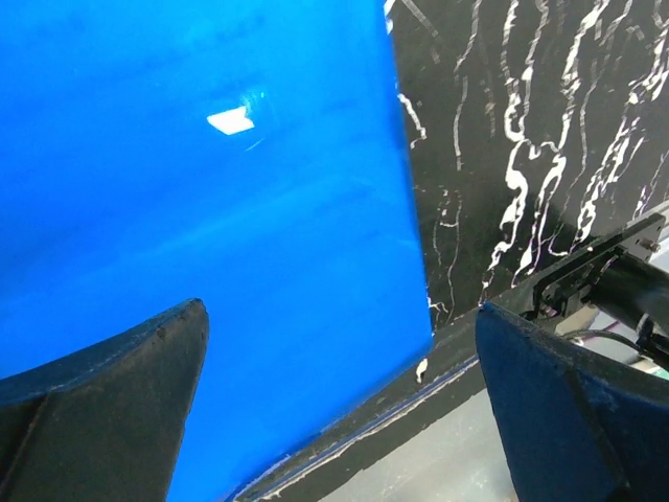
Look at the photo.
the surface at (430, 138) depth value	243 millimeters.
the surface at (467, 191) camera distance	281 millimeters.
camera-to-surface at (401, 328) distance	308 millimeters.
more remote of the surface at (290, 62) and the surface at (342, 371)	The surface at (342, 371).
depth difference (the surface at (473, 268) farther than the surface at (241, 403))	69 millimeters.
